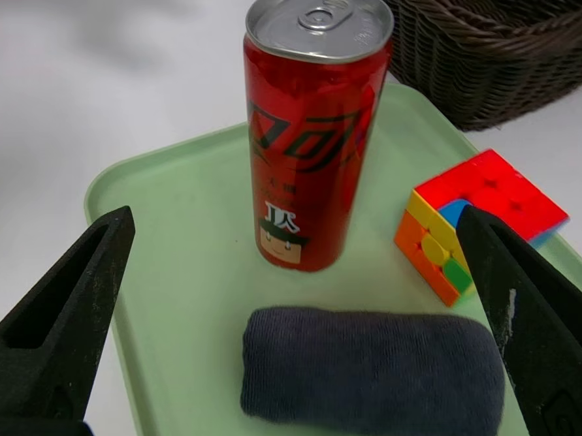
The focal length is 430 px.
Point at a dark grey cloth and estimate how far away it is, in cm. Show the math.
Location: (362, 373)
Edge pixels: (243, 350), (504, 391)
Span in pixels = √((504 - 243)² + (391 - 350)²) = 264 px
True span ≈ 11.5 cm
Distance = focal length × true span / span in pixels = 430 × 11.5 / 264 = 18.7 cm
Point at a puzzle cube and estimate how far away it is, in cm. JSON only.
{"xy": [481, 183], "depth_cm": 22.4}
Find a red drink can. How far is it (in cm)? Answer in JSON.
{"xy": [316, 43], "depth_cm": 14.6}
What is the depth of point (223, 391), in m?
0.227
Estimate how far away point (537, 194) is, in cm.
21.9
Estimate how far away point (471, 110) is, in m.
0.304
